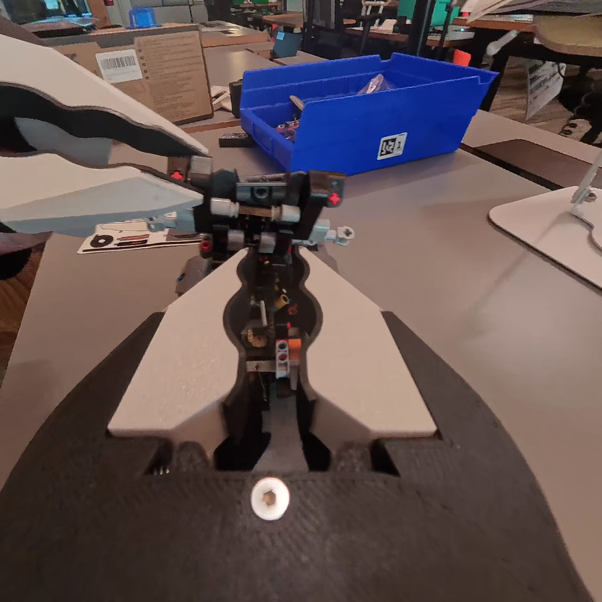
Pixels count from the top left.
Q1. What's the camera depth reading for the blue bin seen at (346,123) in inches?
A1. 14.4

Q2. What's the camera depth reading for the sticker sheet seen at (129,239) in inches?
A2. 12.8

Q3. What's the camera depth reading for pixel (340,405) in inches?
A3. 2.8

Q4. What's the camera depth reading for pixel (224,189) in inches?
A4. 5.1

